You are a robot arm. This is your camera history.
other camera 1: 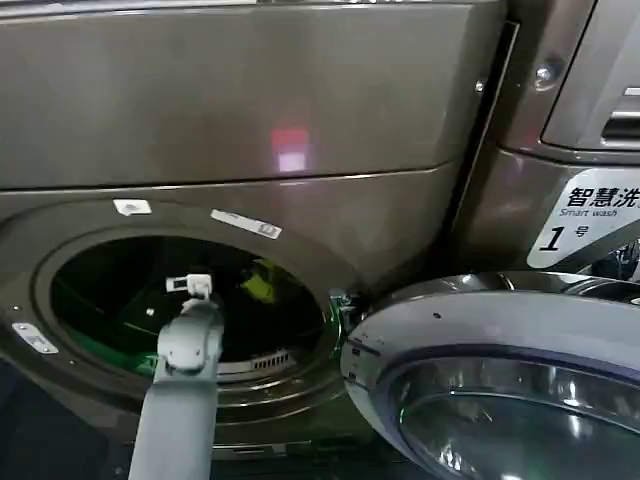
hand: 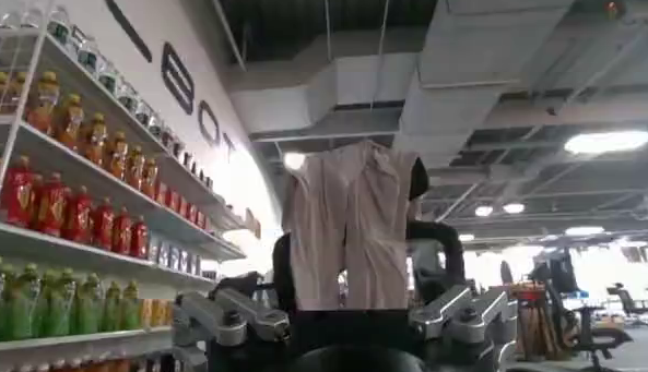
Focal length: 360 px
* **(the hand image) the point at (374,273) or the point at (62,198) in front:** point at (374,273)
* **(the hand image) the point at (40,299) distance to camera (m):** 0.937
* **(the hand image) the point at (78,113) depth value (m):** 1.064
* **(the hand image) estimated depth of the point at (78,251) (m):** 1.026
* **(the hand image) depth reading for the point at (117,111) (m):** 1.234
